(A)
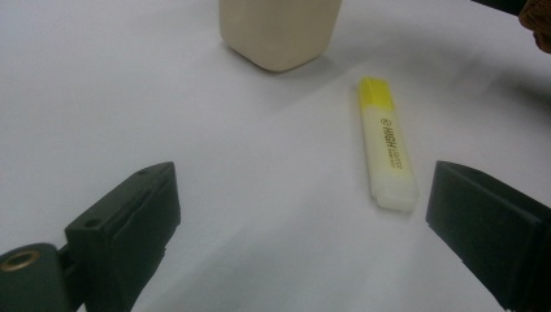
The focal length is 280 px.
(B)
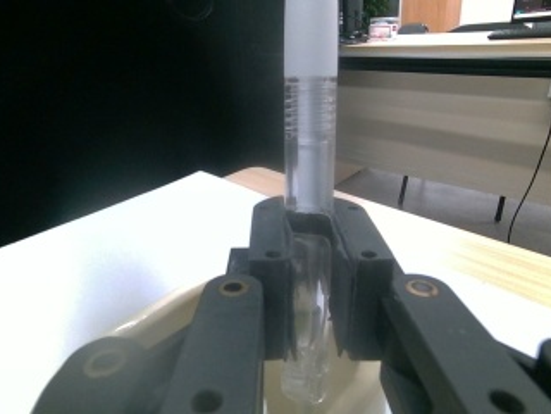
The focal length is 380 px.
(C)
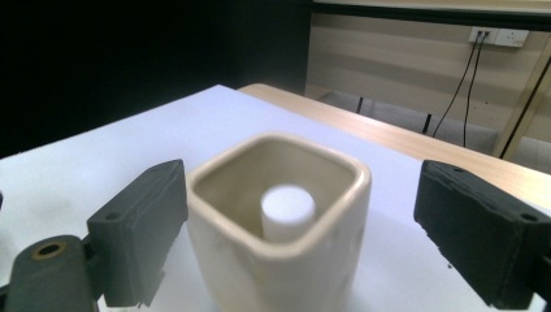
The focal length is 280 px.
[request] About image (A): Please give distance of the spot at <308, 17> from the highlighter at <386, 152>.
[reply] approx. 0.115 m
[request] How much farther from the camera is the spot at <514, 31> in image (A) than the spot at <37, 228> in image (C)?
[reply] 0.121 m
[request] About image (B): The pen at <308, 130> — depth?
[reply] approx. 0.087 m
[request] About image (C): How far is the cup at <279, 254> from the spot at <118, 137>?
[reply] approx. 0.387 m
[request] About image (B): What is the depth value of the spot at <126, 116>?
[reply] approx. 0.780 m
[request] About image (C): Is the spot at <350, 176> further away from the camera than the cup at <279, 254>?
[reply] yes
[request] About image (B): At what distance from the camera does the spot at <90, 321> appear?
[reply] approx. 0.285 m
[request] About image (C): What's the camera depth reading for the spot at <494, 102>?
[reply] approx. 1.159 m
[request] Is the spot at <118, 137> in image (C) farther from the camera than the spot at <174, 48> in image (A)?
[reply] yes
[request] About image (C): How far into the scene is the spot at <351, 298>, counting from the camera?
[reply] approx. 0.197 m
